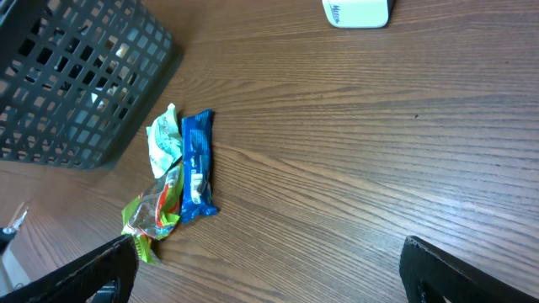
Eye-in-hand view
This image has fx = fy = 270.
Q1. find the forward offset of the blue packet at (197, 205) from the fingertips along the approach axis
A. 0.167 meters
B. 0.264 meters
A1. B. 0.264 meters

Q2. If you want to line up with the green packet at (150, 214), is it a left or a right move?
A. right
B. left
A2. B. left

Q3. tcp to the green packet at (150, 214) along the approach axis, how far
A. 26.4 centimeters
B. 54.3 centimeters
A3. A. 26.4 centimeters

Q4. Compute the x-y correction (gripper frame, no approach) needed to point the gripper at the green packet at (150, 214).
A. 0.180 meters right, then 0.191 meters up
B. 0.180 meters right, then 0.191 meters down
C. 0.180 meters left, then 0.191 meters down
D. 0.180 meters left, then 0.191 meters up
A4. C. 0.180 meters left, then 0.191 meters down

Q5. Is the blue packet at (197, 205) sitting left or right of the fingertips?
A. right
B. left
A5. B. left

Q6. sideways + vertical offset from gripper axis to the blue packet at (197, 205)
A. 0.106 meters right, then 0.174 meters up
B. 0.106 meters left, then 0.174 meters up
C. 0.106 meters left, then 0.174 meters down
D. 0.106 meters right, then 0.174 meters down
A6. C. 0.106 meters left, then 0.174 meters down

